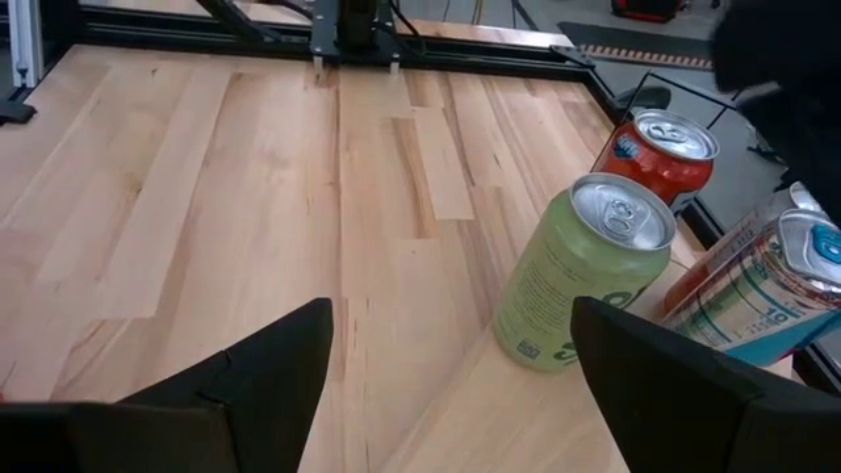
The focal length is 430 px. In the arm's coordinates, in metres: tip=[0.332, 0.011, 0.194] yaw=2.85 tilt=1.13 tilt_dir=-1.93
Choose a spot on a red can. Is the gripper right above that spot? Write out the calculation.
Red can: pixel (653, 155)
Spot straight below the gripper: below the picture
Gap right in the picture ≈ 0.143 m
Gap up in the picture ≈ 0.159 m
Picture right, in the arm's axes = (cos(yaw), sin(yaw)) = (cos(2.85), sin(2.85)) = (-0.958, 0.287)
Picture up, in the arm's axes = (-sin(yaw), cos(yaw)) = (-0.287, -0.958)
Move = gap right × picture right + gap up × picture up = 0.143 × (-0.958, 0.287) + 0.159 × (-0.287, -0.958) = (-0.183, -0.111) m
Goal = tip + move = (0.332, 0.011) + (-0.183, -0.111) = (0.149, -0.100) m
Length of the move = √((-0.183)² + (-0.111)²) = 0.214 m
Lined up (within 0.02 m)? 0.214 ≥ 0.02, so no
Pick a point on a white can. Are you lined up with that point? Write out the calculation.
White can: pixel (775, 296)
Spot straight below the gripper: below the picture
Gap right in the picture ≈ 0.167 m
Gap up in the picture ≈ 0.057 m
Picture right, in the arm's axes = (cos(yaw), sin(yaw)) = (cos(2.85), sin(2.85)) = (-0.958, 0.287)
Picture up, in the arm's axes = (-sin(yaw), cos(yaw)) = (-0.287, -0.958)
Move = gap right × picture right + gap up × picture up = 0.167 × (-0.958, 0.287) + 0.057 × (-0.287, -0.958) = (-0.176, -0.007) m
Goal = tip + move = (0.332, 0.011) + (-0.176, -0.007) = (0.156, 0.004) m
Length of the move = √((-0.176)² + (-0.007)²) = 0.176 m
Lined up (within 0.02 m)? 0.176 ≥ 0.02, so no
